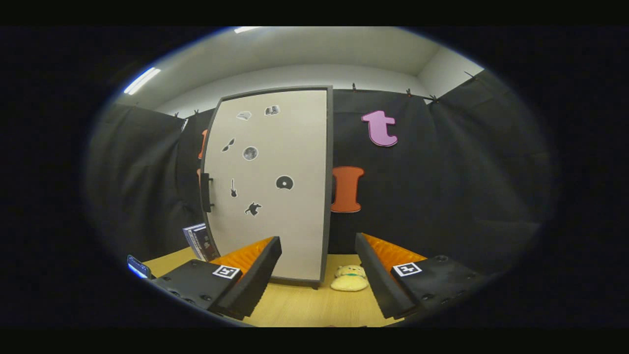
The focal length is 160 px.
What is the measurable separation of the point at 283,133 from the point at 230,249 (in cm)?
41.0

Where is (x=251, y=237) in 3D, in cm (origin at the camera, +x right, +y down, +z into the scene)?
(-17.9, 16.4, 38.1)

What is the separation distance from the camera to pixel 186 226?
0.82m

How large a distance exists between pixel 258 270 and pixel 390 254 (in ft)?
0.30

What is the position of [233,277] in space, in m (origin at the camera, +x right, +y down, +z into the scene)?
(-0.047, 0.059, 0.065)

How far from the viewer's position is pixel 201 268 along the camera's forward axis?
0.06 meters

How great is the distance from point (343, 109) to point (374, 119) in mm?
184

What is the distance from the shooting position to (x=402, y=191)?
2.504 feet

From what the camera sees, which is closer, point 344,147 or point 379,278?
point 379,278

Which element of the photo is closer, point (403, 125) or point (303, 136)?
point (303, 136)

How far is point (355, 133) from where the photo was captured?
792 mm

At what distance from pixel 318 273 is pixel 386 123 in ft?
2.81

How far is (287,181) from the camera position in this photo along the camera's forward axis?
0.36 m

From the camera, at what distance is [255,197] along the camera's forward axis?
37.0 cm

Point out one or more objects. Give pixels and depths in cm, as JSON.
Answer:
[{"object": "square black-and-white coded marker", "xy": [225, 271], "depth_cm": 6.8}]

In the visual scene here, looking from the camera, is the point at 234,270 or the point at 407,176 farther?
the point at 407,176

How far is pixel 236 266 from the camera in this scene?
0.08 metres

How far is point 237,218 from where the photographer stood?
0.38 metres
